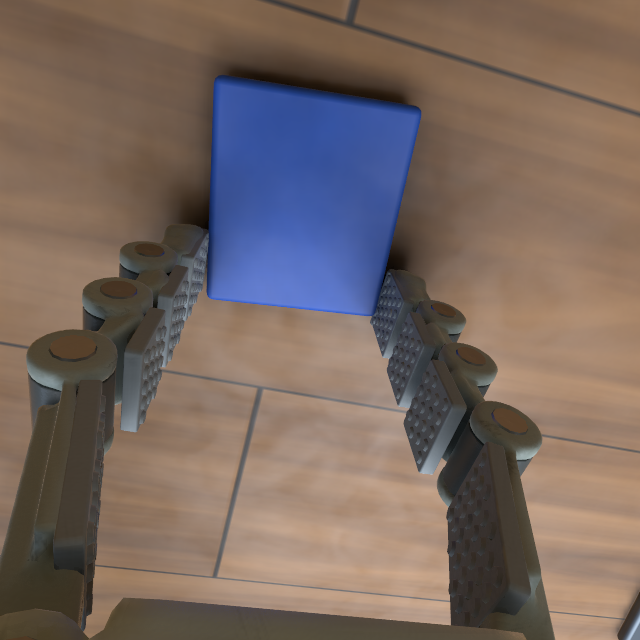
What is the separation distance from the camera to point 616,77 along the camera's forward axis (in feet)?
0.47

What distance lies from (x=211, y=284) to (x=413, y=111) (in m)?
0.08

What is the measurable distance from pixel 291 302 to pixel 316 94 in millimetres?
66

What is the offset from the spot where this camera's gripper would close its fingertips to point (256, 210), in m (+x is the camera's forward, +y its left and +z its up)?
(-0.002, 0.012, 0.029)

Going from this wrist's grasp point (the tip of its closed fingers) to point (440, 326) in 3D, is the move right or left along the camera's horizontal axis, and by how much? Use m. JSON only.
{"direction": "right", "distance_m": 0.043}

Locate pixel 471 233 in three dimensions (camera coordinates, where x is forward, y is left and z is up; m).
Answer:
(0.165, -0.053, 0.030)

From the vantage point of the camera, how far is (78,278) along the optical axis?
16.6cm

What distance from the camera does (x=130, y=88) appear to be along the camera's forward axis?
0.452 feet

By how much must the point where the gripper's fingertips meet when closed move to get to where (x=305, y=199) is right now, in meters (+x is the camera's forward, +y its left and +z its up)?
(-0.003, -0.003, 0.032)

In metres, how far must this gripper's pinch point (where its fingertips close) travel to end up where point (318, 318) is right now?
0.03

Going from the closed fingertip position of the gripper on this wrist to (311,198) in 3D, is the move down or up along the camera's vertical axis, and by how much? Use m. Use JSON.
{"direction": "up", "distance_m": 0.032}

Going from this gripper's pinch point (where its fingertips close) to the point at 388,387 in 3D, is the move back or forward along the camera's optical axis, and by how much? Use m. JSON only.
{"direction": "forward", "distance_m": 0.047}

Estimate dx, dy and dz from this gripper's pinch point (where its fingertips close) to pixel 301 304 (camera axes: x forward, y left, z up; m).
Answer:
(0.015, -0.001, 0.000)

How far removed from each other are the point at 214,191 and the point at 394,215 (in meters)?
0.06

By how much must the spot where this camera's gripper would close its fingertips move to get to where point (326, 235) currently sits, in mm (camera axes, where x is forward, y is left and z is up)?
(3, -10, 22)

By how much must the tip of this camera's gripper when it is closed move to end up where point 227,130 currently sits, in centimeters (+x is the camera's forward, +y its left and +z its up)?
(-1.4, 1.9, 4.9)

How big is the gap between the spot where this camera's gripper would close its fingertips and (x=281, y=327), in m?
0.03

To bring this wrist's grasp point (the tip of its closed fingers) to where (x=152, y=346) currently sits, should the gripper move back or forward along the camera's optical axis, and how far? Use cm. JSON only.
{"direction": "back", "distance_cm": 4.9}

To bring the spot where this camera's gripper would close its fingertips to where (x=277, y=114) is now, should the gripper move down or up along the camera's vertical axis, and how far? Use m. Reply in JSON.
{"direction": "up", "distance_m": 0.053}

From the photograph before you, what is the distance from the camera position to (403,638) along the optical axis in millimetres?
48
